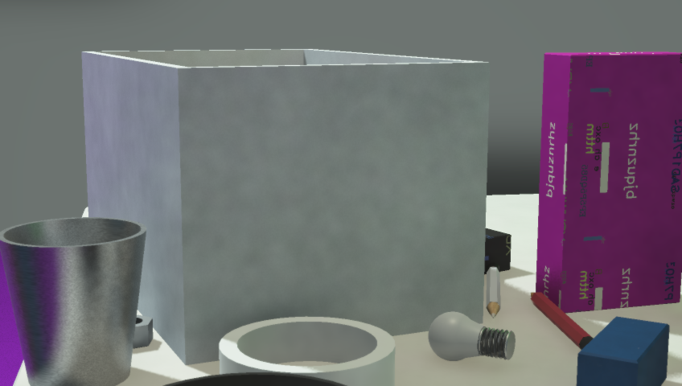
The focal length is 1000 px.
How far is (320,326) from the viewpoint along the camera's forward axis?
0.580 meters

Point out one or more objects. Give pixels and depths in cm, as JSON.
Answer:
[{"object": "bulb", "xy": [468, 338], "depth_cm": 56.9}, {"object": "box", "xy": [610, 180], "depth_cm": 67.2}, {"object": "pencil", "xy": [493, 289], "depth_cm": 70.3}]

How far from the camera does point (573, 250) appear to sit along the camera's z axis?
0.672 m

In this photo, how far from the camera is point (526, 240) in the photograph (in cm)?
90.2

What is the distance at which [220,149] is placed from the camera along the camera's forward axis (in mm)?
565

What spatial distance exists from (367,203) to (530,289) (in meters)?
0.192

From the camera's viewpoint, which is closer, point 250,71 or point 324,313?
point 250,71

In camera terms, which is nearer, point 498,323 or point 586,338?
point 586,338

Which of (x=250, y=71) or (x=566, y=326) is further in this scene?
(x=566, y=326)

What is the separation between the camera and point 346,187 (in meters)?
0.601

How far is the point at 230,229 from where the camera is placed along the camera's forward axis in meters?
0.575

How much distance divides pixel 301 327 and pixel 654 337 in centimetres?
19.5

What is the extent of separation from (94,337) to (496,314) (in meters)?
0.278

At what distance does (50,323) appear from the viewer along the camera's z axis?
519 mm

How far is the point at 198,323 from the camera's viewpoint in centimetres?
57.6

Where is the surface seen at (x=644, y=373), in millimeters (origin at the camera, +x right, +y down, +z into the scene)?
(152, 91, 503)

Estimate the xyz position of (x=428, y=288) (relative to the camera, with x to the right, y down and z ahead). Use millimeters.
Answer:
(55, 60, 635)

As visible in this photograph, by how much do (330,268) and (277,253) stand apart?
0.119 ft
